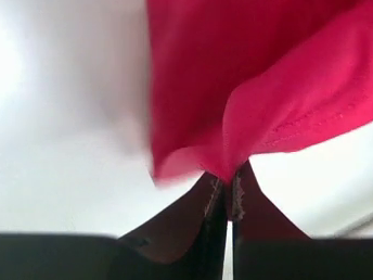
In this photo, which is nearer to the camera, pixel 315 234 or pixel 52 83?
pixel 52 83

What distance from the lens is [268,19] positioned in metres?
0.219

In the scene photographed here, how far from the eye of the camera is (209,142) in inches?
9.27

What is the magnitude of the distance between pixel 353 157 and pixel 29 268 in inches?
14.19

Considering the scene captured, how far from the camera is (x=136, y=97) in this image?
0.728ft

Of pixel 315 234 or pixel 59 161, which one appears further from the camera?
pixel 315 234

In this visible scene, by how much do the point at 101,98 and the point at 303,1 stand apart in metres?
0.119

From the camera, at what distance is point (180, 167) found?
0.815 ft

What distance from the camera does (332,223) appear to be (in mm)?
412

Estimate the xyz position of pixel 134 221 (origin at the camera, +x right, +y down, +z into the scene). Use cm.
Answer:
(-3.2, 5.1, 27.6)

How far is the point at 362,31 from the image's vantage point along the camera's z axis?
0.181 m

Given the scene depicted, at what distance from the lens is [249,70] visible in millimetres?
230

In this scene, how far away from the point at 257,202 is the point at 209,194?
0.48 inches

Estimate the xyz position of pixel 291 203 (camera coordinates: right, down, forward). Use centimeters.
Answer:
(8.9, 5.3, 35.3)

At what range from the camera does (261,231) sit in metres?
0.081

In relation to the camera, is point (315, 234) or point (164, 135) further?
point (315, 234)
